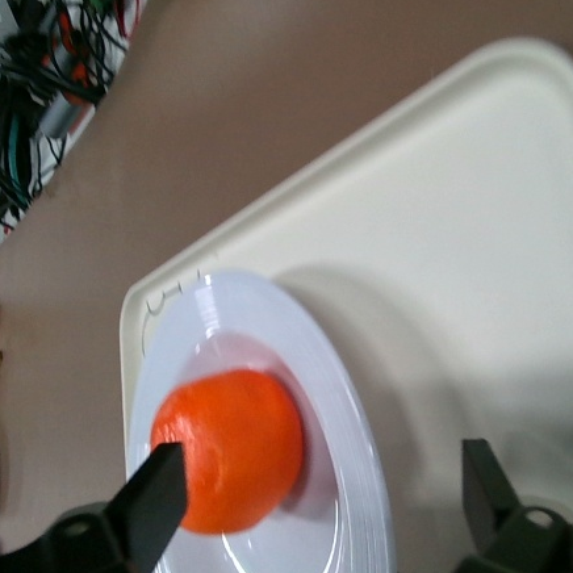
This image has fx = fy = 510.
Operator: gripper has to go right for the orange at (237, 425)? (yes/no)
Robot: No.
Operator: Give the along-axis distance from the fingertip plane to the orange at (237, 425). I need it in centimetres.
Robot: 5.4
